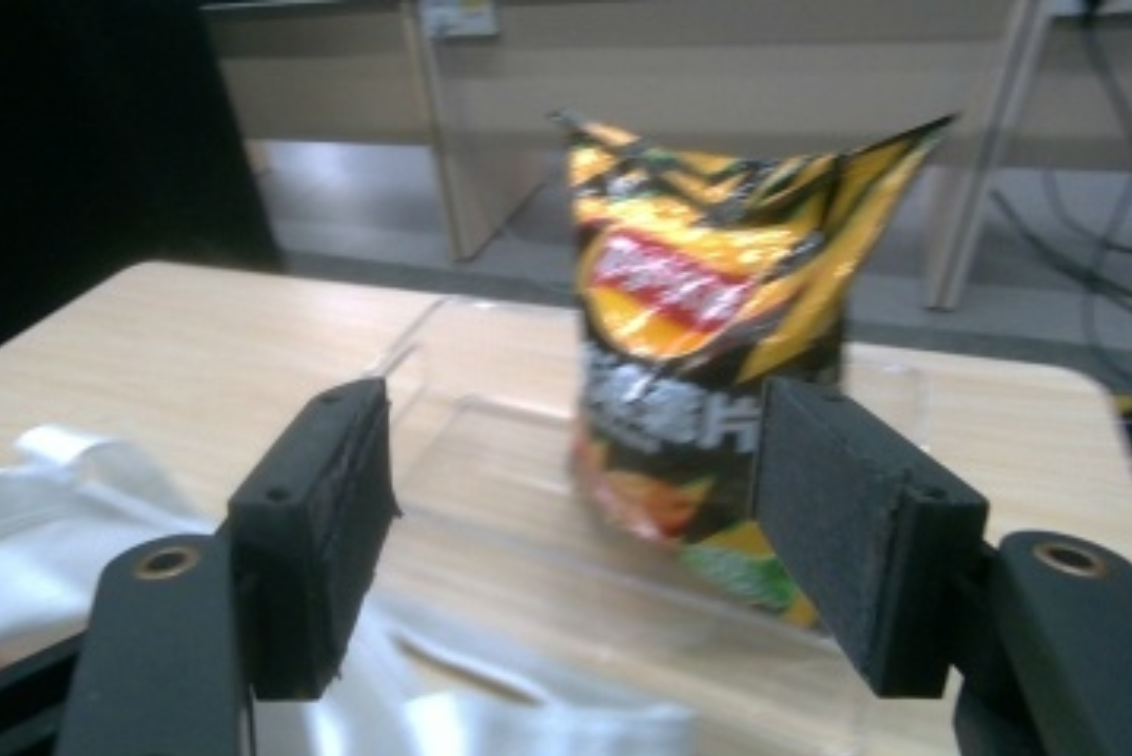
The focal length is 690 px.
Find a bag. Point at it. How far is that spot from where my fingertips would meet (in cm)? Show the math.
Where the fingertips would meet: pixel (566, 421), depth ≈ 11.2 cm
Bag: pixel (719, 333), depth ≈ 23.5 cm
Ahead = object depth - fingertip depth = 23.5 - 11.2 = 12.3 cm
Right of the fingertips ≈ 6.2 cm
Down from the fingertips ≈ -2.3 cm
Straight-line distance = √(ahead² + right² + down²) = √(12.3² + 6.2² + (-2.3)²) = 14.0 cm
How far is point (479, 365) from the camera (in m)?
0.48
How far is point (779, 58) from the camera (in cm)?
130.4
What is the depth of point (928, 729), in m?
0.26
